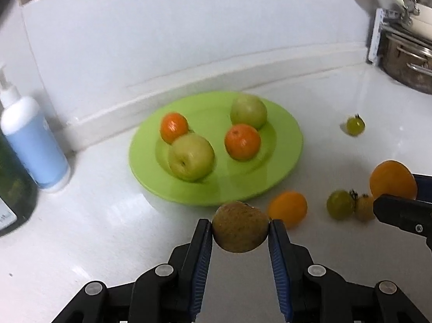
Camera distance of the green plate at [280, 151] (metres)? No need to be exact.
0.28
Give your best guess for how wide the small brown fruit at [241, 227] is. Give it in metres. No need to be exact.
0.03
